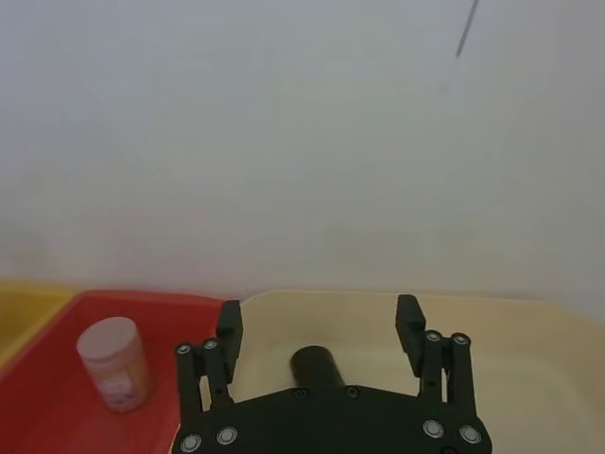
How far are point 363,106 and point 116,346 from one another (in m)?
0.304

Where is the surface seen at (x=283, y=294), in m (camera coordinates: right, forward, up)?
(-0.023, 0.402, -0.073)

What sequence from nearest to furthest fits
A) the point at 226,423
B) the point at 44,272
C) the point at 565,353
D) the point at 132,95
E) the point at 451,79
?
the point at 226,423, the point at 451,79, the point at 132,95, the point at 565,353, the point at 44,272

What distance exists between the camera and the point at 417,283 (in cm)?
41.1

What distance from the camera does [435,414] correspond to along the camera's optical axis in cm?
10.5

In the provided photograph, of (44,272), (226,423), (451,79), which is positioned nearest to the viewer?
(226,423)

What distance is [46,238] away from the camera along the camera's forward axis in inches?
16.88

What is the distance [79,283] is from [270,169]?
29.2 centimetres

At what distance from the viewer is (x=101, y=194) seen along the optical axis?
39.2cm

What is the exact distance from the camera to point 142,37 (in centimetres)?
31.0

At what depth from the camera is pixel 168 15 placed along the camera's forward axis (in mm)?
300

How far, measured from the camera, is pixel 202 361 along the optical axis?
0.145 meters

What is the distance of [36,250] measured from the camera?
438 millimetres

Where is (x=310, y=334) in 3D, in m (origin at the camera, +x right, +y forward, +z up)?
(0.007, 0.422, -0.121)

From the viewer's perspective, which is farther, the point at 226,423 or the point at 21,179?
the point at 21,179

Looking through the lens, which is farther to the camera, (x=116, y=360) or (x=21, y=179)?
(x=21, y=179)

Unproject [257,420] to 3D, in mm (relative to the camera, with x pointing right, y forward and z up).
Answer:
(-13, 105, -55)

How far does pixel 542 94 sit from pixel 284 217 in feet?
0.830

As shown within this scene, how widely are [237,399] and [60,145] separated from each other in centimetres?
31.2

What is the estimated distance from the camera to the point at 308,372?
35.6cm

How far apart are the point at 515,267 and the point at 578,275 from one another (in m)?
0.067

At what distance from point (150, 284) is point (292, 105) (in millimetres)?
275

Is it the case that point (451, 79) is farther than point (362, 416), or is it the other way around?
point (451, 79)
